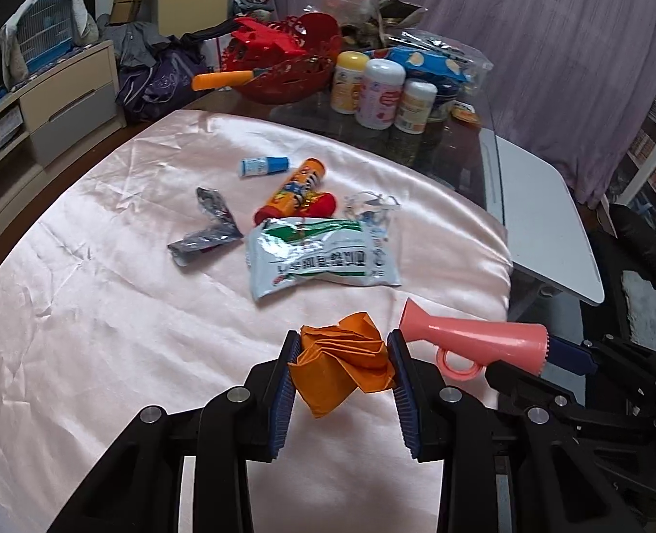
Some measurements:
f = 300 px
Q: distance from camera to the surface at (586, 145)? Answer in m. Just the number.
A: 1.102
Q: Is the small blue-white bottle located at (264, 165) nearer than 0.72 m to the camera or not? Yes or no?
A: yes
Q: Need to know the nearer one: the orange tube located at (292, 190) or the pink satin tablecloth located at (103, 330).
A: pink satin tablecloth
Q: How far do you reckon the pink satin tablecloth located at (103, 330) is from the silver wrapper located at (205, 238)? Answer in m. Just the number.
A: 0.120
Q: Next, the distance between the crumpled orange paper located at (343, 364) and the small blue-white bottle located at (264, 165). Answer in m. Just the number.
A: 0.262
Q: what is distance of the crumpled orange paper located at (343, 364) to the camera
Answer in m. Just the number.
A: 0.100
